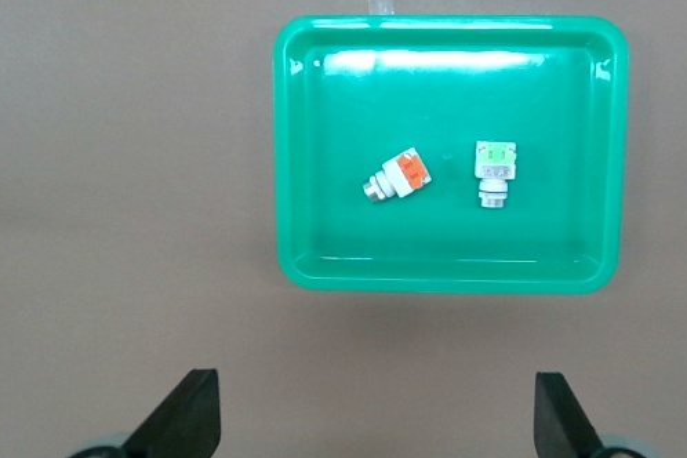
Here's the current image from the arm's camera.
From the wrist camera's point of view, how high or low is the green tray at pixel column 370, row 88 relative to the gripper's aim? up: 12.1 cm
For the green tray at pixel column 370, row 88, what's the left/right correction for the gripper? left: 3.2 cm
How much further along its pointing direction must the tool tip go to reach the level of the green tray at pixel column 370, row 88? 37.9 cm
